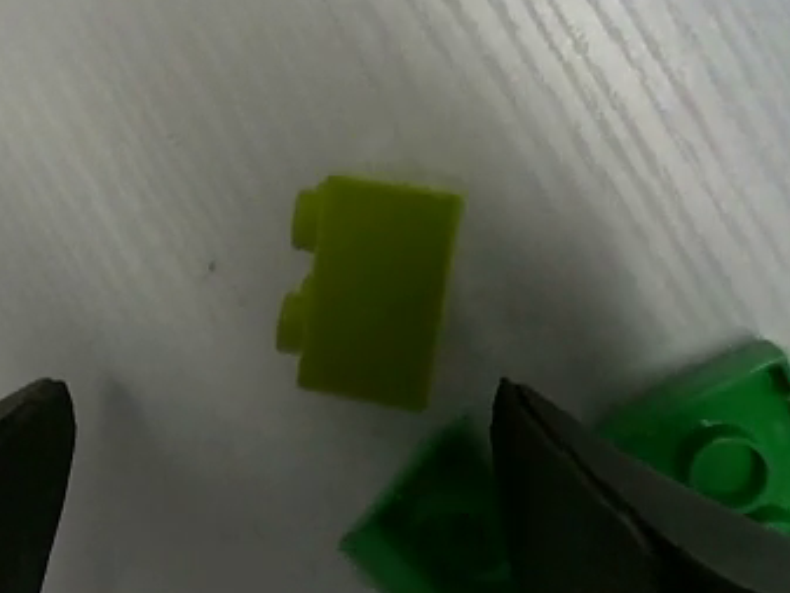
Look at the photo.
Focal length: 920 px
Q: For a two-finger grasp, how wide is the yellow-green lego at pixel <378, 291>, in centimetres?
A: approx. 2.0 centimetres
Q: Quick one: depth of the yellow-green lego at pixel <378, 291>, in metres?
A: approx. 0.130 metres
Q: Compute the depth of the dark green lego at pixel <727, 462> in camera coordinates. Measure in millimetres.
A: approx. 149 millimetres
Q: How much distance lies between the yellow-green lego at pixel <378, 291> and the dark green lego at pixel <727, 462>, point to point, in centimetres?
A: approx. 6.7 centimetres
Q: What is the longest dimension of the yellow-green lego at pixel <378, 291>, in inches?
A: approx. 1.3 inches
